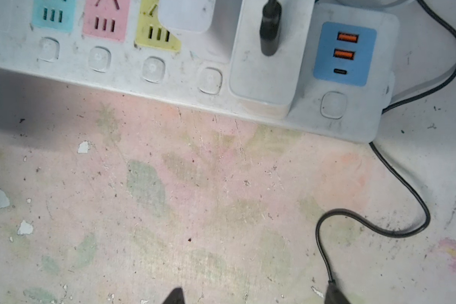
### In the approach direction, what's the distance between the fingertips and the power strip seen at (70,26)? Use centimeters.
Roughly 14.4 cm.

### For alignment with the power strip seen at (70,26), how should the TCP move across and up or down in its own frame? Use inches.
Move the gripper 5.3 in left and 3.2 in up.

